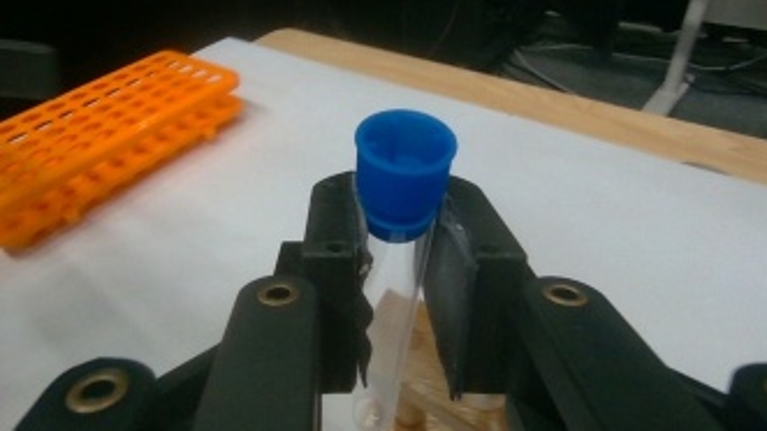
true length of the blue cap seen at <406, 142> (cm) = 2.0
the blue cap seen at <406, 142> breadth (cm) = 1.3
